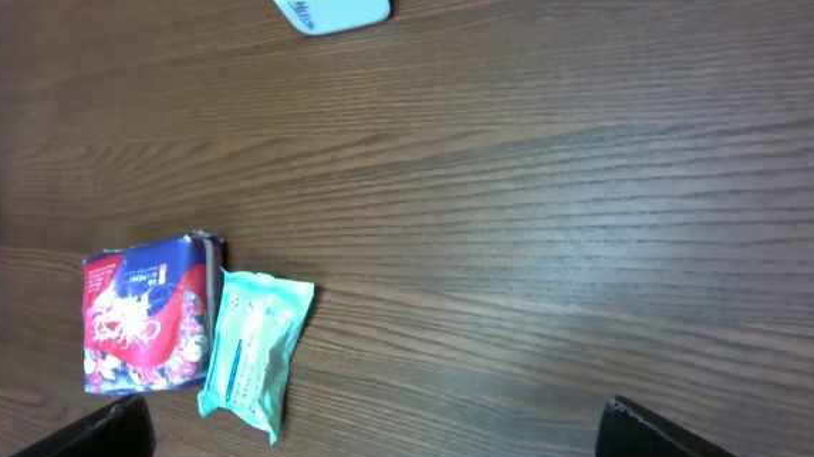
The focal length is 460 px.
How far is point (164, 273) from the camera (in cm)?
37.3
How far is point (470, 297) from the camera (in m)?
0.327
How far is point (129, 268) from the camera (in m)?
0.390
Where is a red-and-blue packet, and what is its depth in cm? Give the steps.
Pixel: (151, 283)
Edge pixels: (152, 244), (152, 389)
Size in pixels = 389 - 244 = 145 px
Physical size: about 11.8 cm
Distance = focal length * physical size / size in pixels = 460 * 11.8 / 145 = 37.4 cm
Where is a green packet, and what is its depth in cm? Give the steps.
Pixel: (264, 305)
Edge pixels: (241, 417), (269, 275)
Size in pixels = sqrt((269 - 241)^2 + (417 - 275)^2) = 145 px
Physical size: about 11.5 cm
Distance = focal length * physical size / size in pixels = 460 * 11.5 / 145 = 36.5 cm
